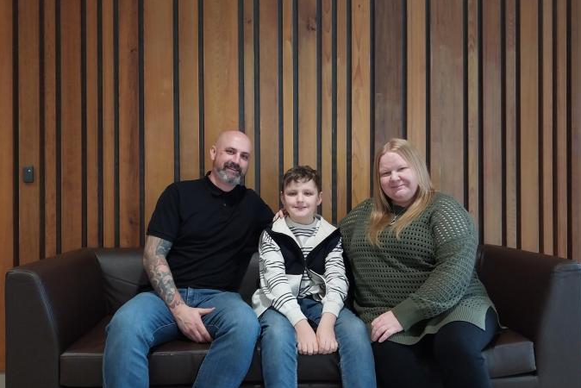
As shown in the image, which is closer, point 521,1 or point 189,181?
point 189,181

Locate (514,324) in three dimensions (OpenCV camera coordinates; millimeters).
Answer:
(1085, 634, 2089)

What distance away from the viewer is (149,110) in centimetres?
274

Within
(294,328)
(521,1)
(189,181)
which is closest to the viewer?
(294,328)

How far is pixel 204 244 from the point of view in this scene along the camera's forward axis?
7.43 ft

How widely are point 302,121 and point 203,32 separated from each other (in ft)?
2.79

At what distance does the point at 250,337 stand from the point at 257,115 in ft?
4.88

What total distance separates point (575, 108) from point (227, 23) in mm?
2338

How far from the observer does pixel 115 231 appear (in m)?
2.74

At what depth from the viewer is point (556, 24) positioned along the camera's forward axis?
2896 millimetres

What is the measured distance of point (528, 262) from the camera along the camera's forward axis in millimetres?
2100

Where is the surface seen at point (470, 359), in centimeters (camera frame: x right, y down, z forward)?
(69, 64, 166)

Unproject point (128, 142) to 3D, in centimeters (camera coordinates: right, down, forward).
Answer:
(-103, -32, 274)

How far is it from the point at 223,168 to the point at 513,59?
2041 millimetres

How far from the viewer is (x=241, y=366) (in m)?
1.77

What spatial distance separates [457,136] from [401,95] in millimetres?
457

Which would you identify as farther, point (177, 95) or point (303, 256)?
point (177, 95)

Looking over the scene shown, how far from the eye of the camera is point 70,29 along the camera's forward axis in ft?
8.92

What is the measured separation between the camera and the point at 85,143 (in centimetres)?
275

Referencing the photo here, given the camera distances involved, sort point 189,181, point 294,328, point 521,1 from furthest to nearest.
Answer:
point 521,1, point 189,181, point 294,328

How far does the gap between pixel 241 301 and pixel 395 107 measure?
1.60 m

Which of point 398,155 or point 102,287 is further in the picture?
point 102,287

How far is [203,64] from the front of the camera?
2.77 m
